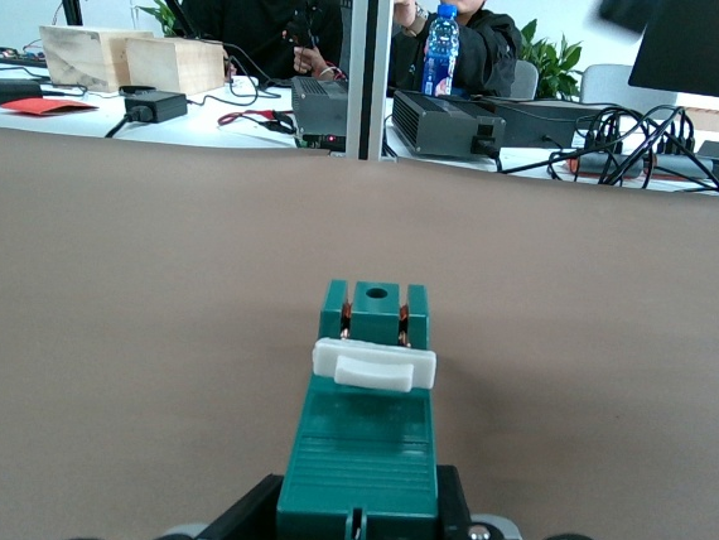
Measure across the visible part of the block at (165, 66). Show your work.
Actual size ≈ 17.3 cm
Edges: (129, 66), (222, 66)
Size in the image = 222 − 129 = 93 px
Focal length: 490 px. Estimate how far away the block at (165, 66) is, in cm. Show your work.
Depth = focal length × actual size ÷ size in the image = 490 × 17.3 ÷ 93 = 91.2 cm
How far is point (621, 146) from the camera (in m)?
0.657
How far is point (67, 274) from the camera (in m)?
0.276
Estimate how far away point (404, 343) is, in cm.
17.9
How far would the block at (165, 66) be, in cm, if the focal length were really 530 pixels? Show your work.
Depth = focal length × actual size ÷ size in the image = 530 × 17.3 ÷ 93 = 98.6 cm
